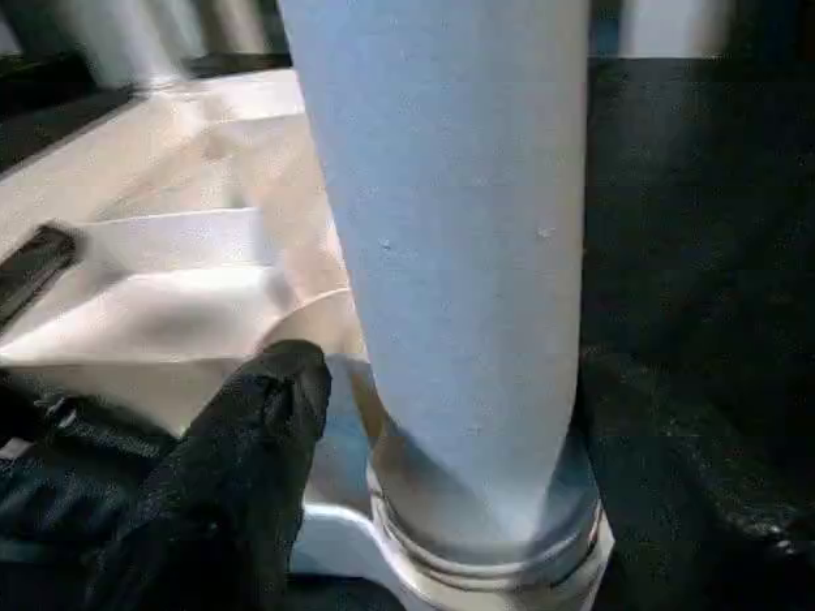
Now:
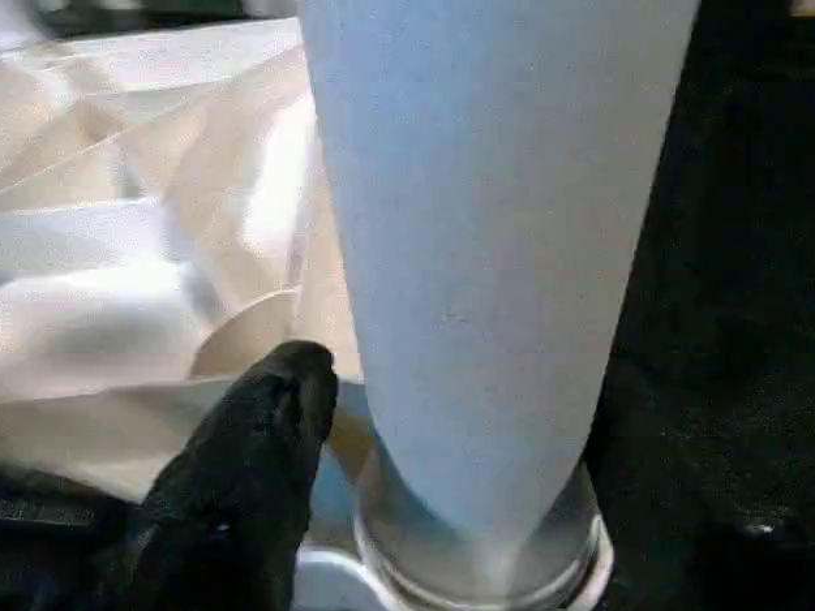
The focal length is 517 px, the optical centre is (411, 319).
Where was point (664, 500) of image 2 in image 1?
on the gripper
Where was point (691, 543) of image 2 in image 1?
on the gripper
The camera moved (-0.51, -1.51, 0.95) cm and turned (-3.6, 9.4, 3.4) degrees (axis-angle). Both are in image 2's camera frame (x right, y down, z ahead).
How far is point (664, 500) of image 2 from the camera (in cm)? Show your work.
Same point in image 1: it moves with the camera, so can't triangulate
Estimated depth ≈ 7.1 cm
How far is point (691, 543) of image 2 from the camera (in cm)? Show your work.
Same point in image 1: it moves with the camera, so can't triangulate
Estimated depth ≈ 6.6 cm
